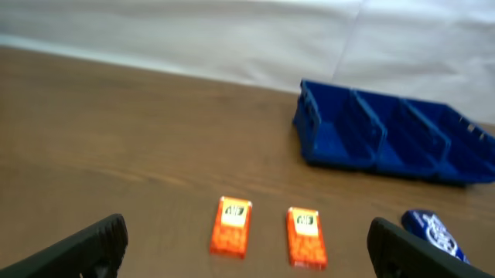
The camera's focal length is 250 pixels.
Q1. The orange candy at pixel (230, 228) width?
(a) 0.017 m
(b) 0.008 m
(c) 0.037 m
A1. (c) 0.037 m

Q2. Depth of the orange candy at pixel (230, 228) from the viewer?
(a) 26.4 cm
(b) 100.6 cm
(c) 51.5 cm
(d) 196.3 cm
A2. (a) 26.4 cm

